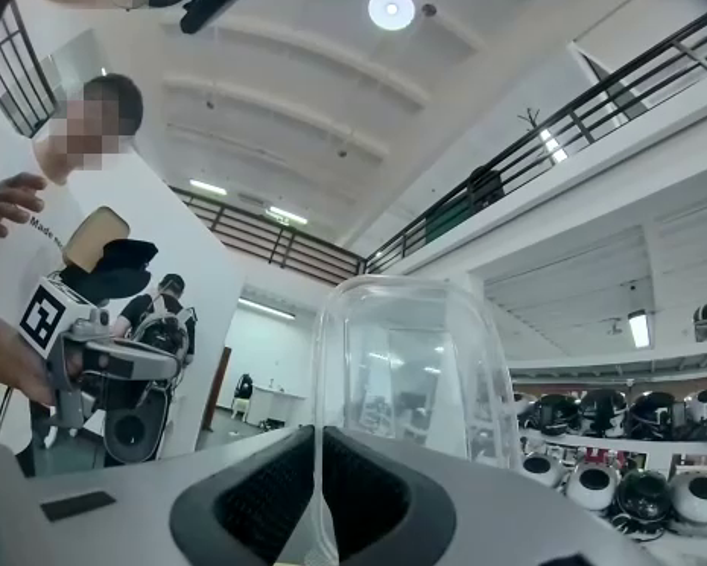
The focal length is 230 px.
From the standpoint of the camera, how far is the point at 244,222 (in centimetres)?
376.4

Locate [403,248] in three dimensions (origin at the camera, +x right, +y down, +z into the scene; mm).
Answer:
(753, -518, 3478)

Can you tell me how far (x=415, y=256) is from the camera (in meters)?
2.597

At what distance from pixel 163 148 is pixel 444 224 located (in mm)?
7741

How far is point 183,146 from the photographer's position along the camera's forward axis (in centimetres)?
509.0

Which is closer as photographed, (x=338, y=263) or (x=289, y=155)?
(x=338, y=263)

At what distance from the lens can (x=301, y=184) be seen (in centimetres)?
606.3

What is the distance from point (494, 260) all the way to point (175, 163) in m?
8.363

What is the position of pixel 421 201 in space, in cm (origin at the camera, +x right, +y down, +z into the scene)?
(178.3, -212.4, 591.0)

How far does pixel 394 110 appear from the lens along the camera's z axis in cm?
420.9

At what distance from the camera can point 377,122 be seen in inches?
176.59

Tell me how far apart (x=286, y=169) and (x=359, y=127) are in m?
2.165

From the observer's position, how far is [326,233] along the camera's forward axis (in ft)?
24.182

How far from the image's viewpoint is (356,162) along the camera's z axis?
17.148 ft

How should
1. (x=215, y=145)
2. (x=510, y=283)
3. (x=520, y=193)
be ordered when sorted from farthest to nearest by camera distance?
(x=215, y=145) > (x=510, y=283) > (x=520, y=193)

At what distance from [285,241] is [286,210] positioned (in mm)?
3402

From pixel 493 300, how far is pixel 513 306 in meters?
0.304

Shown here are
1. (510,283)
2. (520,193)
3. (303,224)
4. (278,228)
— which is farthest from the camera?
(303,224)

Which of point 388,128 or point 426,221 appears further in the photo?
point 388,128

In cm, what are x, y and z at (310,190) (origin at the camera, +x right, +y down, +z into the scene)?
(-112.9, -257.3, 620.5)

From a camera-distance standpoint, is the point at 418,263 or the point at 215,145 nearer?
the point at 418,263

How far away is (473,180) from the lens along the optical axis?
2516 mm

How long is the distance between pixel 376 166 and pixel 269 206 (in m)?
3.555
